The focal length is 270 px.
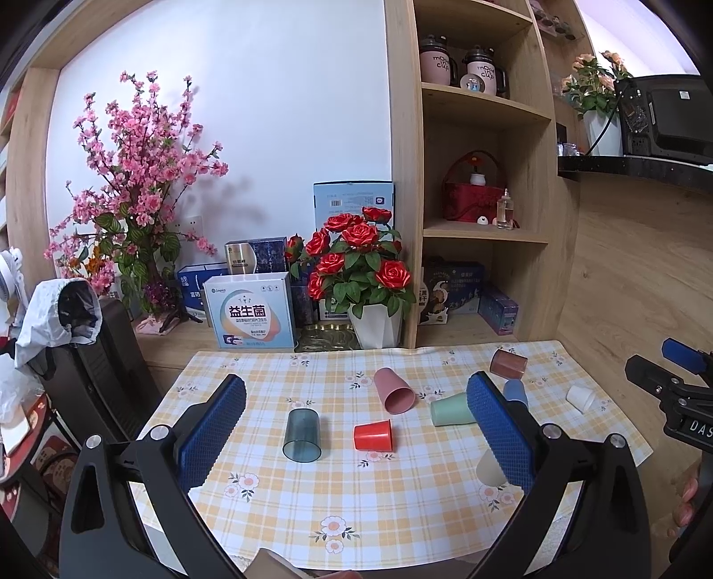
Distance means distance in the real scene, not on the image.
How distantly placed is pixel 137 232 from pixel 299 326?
0.723 metres

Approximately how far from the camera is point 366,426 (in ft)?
1.528

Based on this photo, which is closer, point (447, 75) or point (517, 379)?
point (517, 379)

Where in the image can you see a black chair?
(98, 370)

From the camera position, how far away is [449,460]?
42.6 cm

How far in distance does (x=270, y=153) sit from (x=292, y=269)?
49.8cm

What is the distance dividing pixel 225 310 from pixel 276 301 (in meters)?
0.180

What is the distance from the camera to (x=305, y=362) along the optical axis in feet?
2.431

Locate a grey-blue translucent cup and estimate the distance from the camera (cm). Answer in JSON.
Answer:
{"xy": [302, 434], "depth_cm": 43.3}

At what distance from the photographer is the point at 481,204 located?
2.614ft

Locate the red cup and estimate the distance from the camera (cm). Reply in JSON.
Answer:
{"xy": [373, 435], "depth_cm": 44.4}

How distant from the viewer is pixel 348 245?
612 millimetres

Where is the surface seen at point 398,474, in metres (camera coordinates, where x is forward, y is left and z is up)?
(0.411, -0.078, -0.318)

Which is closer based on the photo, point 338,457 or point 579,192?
point 338,457

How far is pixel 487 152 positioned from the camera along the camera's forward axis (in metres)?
0.795

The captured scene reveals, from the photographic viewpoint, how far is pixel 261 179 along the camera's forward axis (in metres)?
0.925

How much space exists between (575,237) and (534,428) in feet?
2.905

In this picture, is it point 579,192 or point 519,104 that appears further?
point 579,192

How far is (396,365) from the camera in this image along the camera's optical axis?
28.27 inches

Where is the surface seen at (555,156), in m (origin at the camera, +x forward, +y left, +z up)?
(0.555, -0.574, 0.399)
